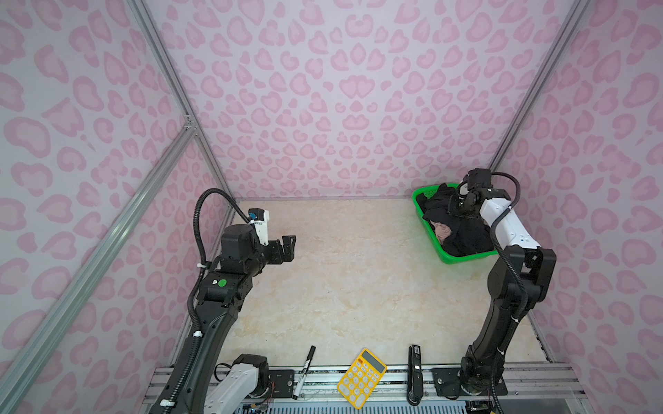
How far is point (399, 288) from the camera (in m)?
0.940
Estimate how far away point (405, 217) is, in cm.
116.0
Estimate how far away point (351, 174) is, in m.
1.165
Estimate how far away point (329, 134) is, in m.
1.019
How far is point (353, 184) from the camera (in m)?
1.209
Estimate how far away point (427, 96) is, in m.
0.910
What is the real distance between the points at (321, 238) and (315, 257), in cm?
9.5
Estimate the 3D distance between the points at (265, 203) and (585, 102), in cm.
118.2
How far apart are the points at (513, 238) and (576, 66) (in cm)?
60.3
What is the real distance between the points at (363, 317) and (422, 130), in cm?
73.7
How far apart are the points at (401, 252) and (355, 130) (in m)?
0.518
